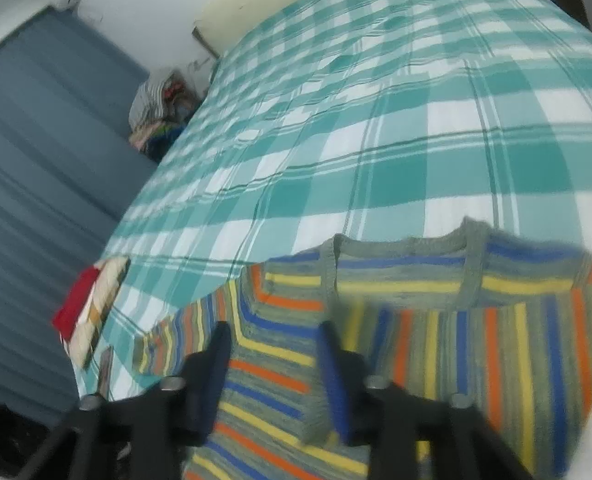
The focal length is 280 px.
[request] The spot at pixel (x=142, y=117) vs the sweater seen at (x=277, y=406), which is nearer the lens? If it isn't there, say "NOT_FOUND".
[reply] The sweater seen at (x=277, y=406).
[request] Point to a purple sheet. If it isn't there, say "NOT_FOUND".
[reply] NOT_FOUND
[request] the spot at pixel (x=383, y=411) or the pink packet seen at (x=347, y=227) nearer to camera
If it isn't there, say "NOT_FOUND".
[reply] NOT_FOUND
